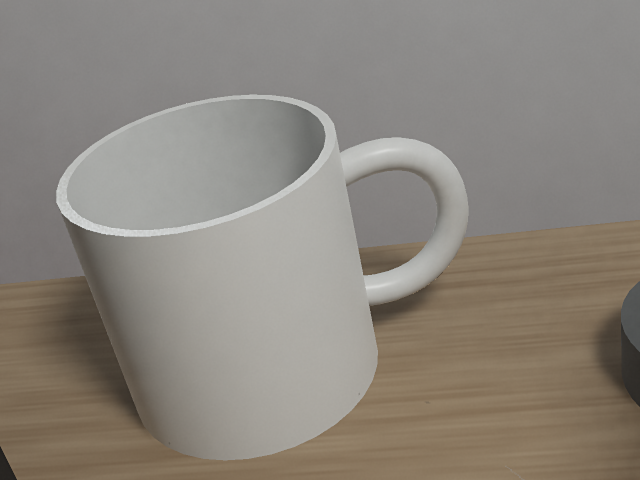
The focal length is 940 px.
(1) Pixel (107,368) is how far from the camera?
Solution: About 328mm.
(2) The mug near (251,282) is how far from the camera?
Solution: About 248mm.
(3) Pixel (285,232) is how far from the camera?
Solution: About 247mm.
